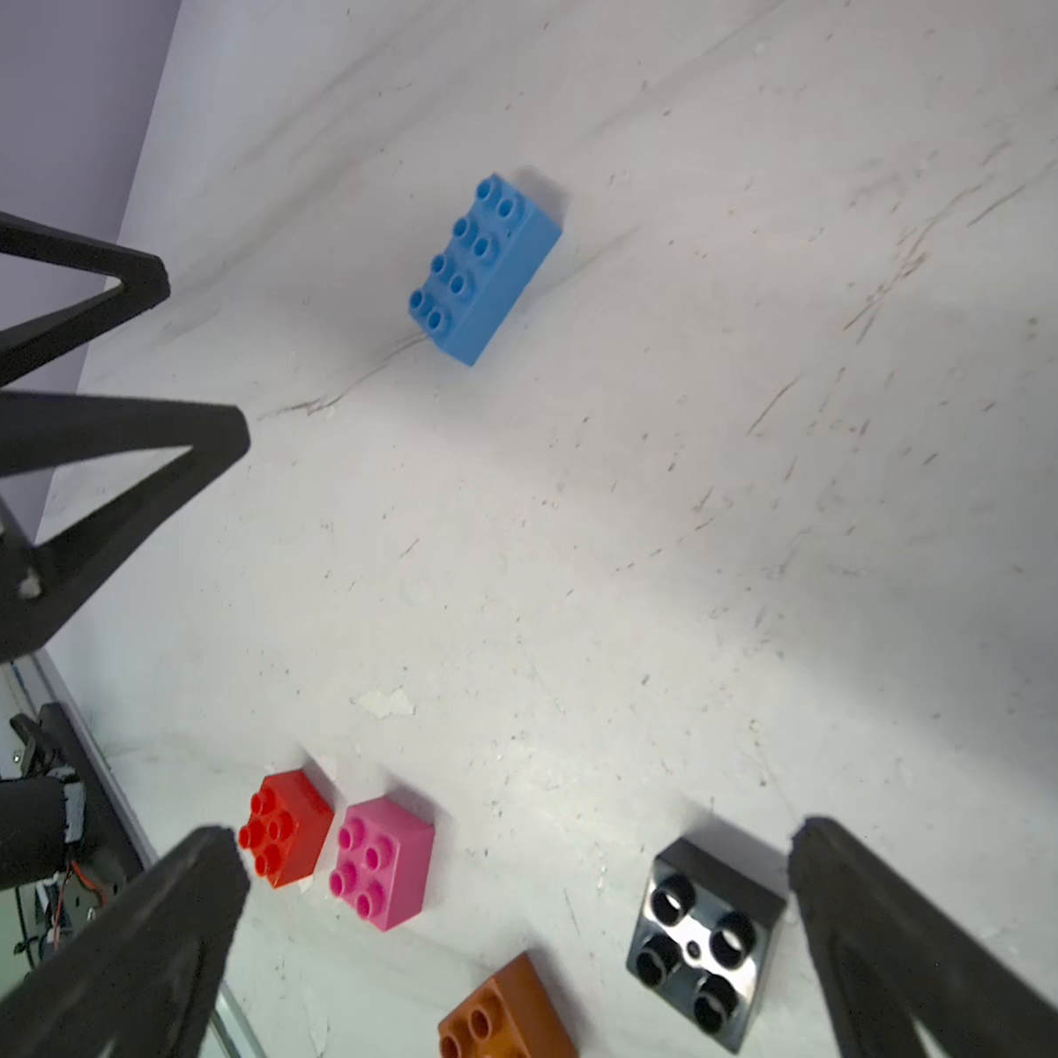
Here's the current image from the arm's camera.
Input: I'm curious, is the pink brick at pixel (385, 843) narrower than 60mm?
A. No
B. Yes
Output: B
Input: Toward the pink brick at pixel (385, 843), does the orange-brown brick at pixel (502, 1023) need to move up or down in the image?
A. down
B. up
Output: B
